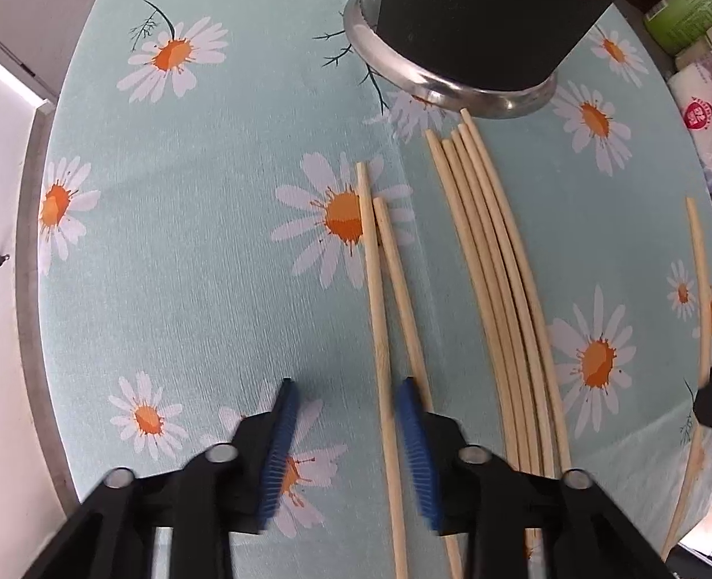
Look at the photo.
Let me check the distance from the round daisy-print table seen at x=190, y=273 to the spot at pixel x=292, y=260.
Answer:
41 mm
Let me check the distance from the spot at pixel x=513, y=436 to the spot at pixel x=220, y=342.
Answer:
126 mm
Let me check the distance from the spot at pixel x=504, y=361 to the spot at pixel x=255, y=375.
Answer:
99 mm
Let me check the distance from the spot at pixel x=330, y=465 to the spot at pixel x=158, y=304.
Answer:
94 mm
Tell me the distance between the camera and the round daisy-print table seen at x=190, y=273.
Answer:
129 mm
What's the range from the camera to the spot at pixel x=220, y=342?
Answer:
127 mm
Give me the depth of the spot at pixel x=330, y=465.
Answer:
125 mm
